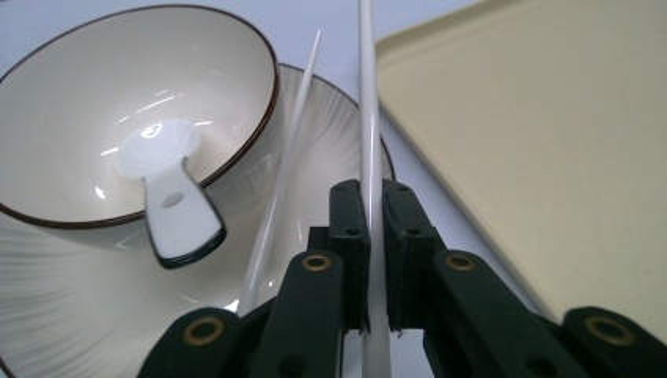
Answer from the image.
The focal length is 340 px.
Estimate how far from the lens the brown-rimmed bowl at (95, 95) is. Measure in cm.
The camera is 15.6 cm from the brown-rimmed bowl at (95, 95).

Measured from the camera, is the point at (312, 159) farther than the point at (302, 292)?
yes

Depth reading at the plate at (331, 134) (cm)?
The plate at (331, 134) sits about 19.0 cm away.

